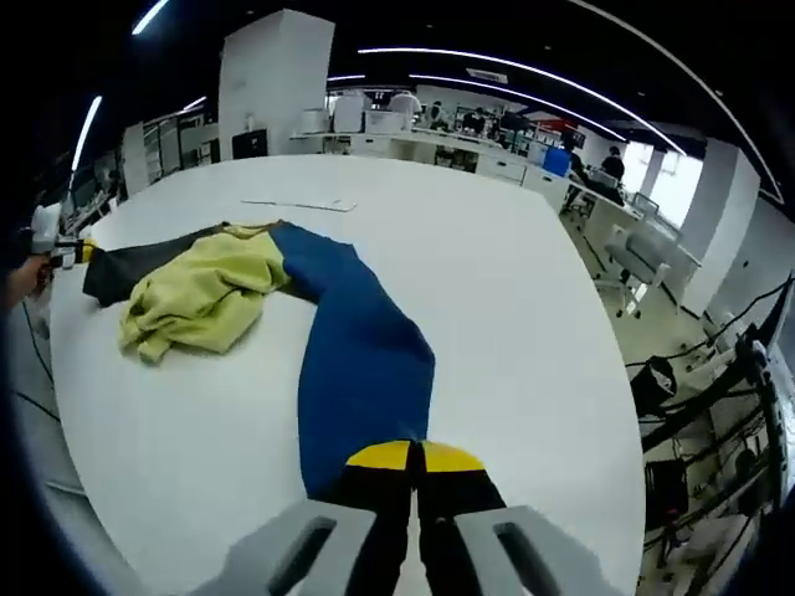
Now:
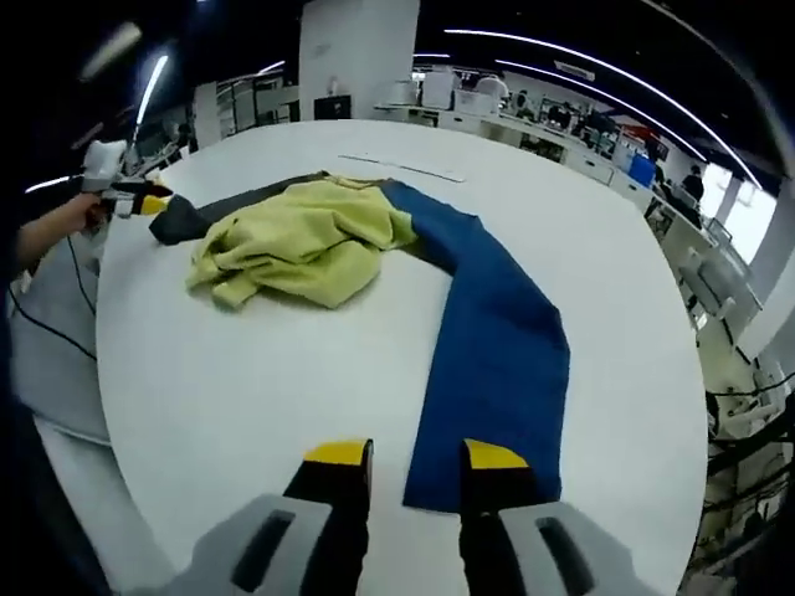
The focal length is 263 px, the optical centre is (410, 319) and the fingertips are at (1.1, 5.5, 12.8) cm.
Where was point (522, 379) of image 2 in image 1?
[385, 391]
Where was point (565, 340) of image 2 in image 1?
[431, 351]
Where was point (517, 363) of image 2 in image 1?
[379, 377]
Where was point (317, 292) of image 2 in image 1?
[209, 341]
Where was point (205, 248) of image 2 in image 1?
[128, 312]
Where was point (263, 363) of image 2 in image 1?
[179, 406]
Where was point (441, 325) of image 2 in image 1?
[305, 355]
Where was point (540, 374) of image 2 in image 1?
[405, 383]
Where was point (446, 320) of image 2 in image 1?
[309, 350]
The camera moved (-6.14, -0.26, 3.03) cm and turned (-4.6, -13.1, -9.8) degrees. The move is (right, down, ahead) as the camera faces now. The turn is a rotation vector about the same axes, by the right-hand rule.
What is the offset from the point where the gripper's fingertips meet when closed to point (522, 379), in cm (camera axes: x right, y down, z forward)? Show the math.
Match in image 1: (385, 391)
Lens distortion: too large to triangulate
Depth ≈ 16.1 cm
Right of the camera ≈ 7.4 cm
Down from the camera ≈ 4.0 cm
Offset = (right, down, depth) - fingertips = (7.4, 4.0, 16.1) - (1.1, 5.5, 12.8) = (6.3, -1.5, 3.3) cm
Between the fingers? no
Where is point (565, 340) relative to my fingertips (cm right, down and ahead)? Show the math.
Match in image 1: (431, 351)
Lens distortion: too large to triangulate
Depth ≈ 17.7 cm
Right of the camera ≈ 11.9 cm
Down from the camera ≈ 1.7 cm
Offset = (right, down, depth) - fingertips = (11.9, 1.7, 17.7) - (1.1, 5.5, 12.8) = (10.8, -3.8, 4.9) cm
Between the fingers? no
